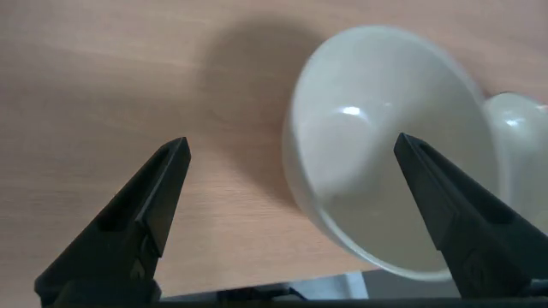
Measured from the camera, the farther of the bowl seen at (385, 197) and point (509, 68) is point (509, 68).
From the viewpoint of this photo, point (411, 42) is 6 inches away.
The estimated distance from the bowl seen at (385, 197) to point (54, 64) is 8 inches.
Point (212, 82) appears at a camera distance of 7 inches.
